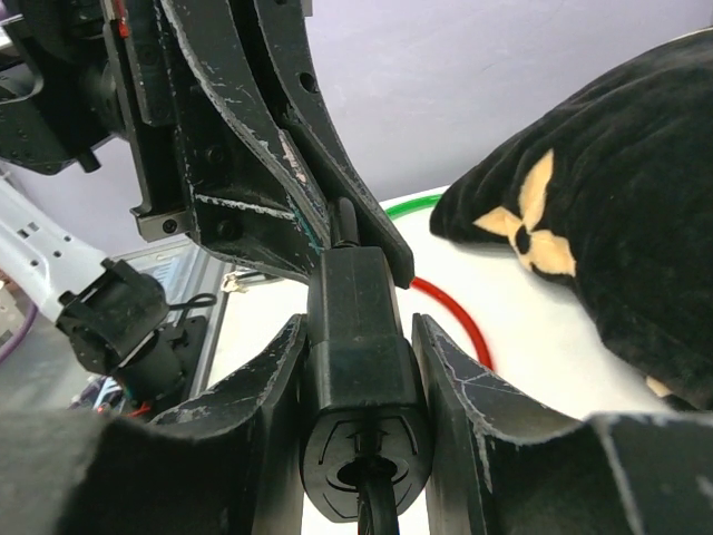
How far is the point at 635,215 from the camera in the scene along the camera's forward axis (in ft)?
1.17

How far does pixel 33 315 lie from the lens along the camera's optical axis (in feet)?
2.30

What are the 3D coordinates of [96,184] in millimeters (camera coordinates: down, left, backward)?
(-123, 386, -724)

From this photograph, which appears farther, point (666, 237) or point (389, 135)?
point (389, 135)

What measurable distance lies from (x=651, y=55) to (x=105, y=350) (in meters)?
0.56

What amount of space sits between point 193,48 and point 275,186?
0.165 feet

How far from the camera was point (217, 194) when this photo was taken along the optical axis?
0.19 metres

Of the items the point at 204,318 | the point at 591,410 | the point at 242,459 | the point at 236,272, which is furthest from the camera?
the point at 236,272

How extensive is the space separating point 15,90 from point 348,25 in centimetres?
45.4

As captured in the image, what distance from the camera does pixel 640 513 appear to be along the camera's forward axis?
33mm

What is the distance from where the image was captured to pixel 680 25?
62.4 cm

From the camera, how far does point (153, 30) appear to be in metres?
0.16

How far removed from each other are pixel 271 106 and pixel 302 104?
0.01 meters

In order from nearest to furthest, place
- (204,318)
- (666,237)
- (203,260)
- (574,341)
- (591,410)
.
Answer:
1. (666,237)
2. (591,410)
3. (574,341)
4. (204,318)
5. (203,260)

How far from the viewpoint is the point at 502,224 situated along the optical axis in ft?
1.73

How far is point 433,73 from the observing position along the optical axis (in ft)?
2.13

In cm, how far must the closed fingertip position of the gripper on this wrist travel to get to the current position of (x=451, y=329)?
35.5

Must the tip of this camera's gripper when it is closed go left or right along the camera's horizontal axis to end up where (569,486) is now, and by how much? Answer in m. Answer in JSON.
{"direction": "right", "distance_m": 0.017}

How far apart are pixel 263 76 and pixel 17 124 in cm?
16.4

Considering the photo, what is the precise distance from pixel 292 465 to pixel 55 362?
638 mm

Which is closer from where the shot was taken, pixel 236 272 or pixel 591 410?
pixel 591 410

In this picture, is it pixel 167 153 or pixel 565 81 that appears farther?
pixel 565 81

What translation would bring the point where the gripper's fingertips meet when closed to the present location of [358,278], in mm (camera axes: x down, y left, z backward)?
(-15, 2, 31)

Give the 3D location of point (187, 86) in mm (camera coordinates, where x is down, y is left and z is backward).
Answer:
(-63, 59, -169)

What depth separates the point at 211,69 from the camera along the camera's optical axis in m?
0.16

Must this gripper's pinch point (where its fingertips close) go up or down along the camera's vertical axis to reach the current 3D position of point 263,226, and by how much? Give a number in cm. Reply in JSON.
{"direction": "up", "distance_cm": 3.3}

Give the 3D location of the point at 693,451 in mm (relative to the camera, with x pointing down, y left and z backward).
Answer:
(13, -23, -32)
